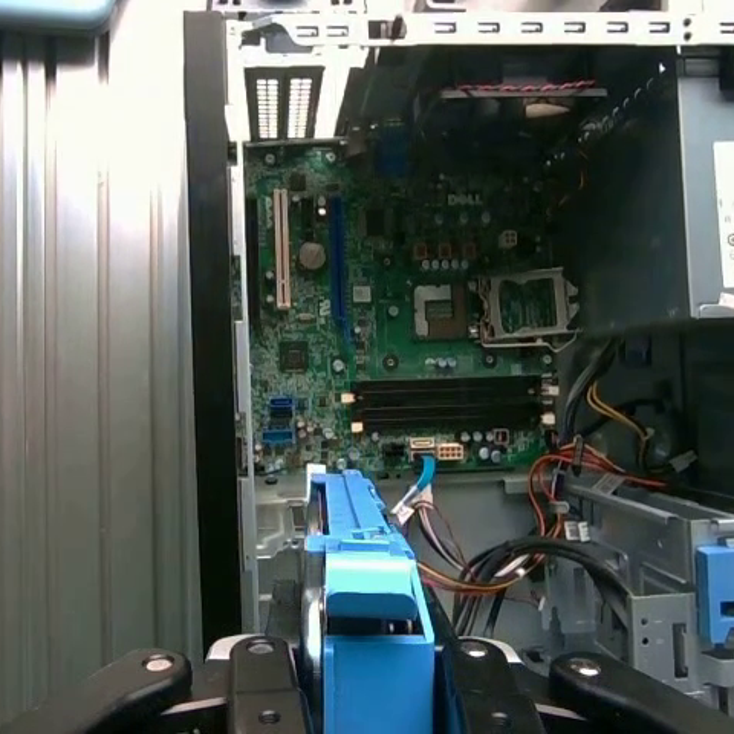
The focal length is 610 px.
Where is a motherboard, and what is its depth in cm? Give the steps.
Position in the image: (410, 298)
Edge pixels: (410, 172), (410, 470)
Apparent size = 470 - 172 = 298 px
Real size: about 22.2 cm
Depth = focal length * real size / apparent size = 610 * 22.2 / 298 = 45.4 cm
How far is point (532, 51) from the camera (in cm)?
30.3
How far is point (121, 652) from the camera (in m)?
0.448
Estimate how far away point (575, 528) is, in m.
0.419
